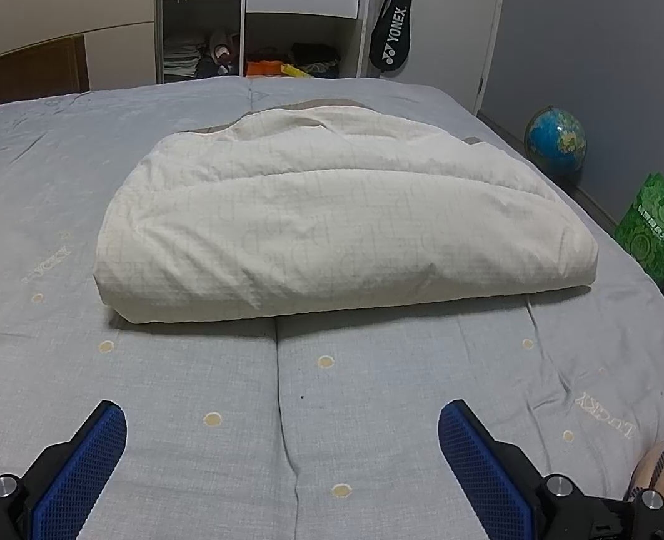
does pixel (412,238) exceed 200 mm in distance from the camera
Yes
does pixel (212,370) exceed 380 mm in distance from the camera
No
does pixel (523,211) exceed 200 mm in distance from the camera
Yes
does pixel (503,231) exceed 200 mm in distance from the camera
Yes
